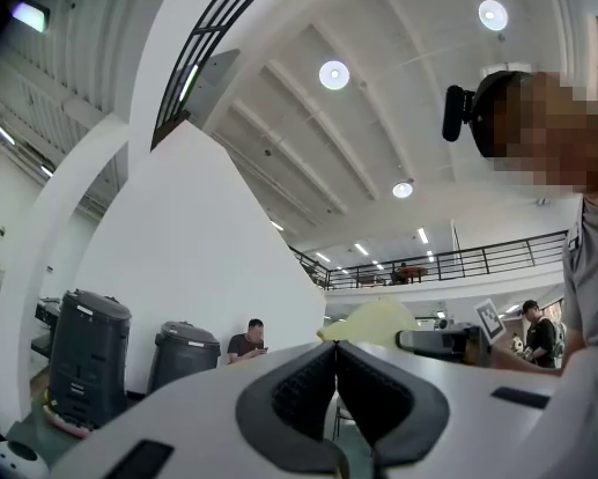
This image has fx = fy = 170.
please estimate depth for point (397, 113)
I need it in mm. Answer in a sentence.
The camera sees point (397, 113) at a depth of 3528 mm.
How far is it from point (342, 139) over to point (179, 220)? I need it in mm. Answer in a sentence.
A string stretched from point (342, 139) to point (179, 220) would measure 4643 mm.
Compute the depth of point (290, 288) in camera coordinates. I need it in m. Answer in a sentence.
The depth of point (290, 288) is 3.145 m.
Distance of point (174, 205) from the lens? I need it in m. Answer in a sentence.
From the viewpoint of this photo, point (174, 205) is 2.083 m away.
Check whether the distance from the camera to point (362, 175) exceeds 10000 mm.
no
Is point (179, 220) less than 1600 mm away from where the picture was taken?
no
